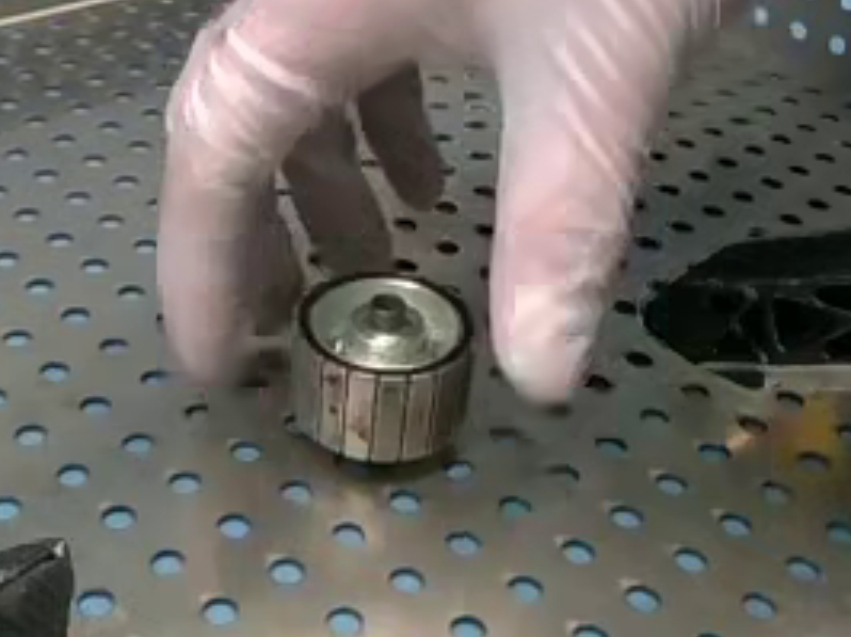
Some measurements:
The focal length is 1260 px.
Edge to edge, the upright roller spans 3.4 cm.
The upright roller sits 23.2 cm from the camera.
